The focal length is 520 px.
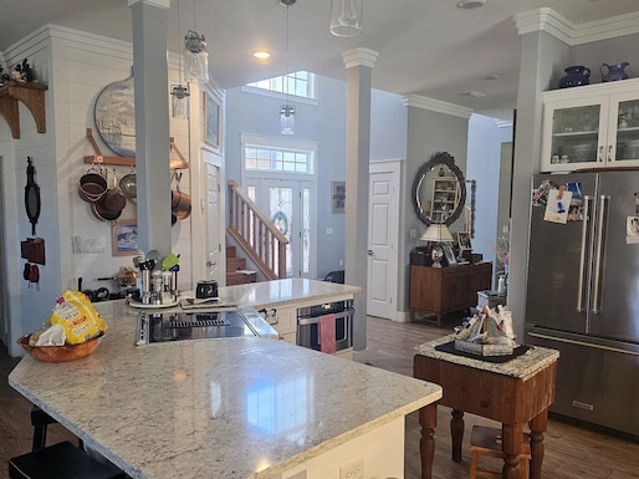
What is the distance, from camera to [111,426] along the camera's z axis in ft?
4.58

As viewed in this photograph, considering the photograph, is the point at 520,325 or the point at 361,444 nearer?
the point at 361,444

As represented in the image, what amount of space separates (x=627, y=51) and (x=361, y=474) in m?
3.77

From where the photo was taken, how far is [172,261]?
10.5 feet

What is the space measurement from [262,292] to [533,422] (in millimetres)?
1856

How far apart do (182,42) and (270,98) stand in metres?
4.15

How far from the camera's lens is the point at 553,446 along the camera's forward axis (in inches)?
129

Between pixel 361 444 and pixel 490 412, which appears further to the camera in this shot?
pixel 490 412

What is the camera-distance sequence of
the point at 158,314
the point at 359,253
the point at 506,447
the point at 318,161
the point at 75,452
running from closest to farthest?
the point at 75,452
the point at 506,447
the point at 158,314
the point at 359,253
the point at 318,161

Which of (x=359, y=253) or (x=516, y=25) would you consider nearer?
(x=516, y=25)

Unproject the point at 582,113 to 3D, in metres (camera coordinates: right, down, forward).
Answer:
(1.85, -0.88, 3.73)

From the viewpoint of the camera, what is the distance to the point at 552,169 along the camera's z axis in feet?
12.5

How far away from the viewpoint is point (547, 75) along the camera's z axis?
3892mm

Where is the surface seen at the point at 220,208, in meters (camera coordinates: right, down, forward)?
(-1.11, -0.35, 5.84)

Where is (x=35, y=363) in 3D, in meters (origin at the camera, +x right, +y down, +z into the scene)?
(-1.09, 0.48, 1.96)

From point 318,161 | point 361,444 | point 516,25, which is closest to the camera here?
point 361,444

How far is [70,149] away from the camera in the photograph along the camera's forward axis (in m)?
4.20

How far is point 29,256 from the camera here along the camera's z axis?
4580 mm

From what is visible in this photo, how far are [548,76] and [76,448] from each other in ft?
12.6

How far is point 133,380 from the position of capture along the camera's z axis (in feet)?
5.83

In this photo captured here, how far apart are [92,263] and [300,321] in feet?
6.52

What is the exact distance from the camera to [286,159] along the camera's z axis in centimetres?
877

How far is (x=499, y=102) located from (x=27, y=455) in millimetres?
6665
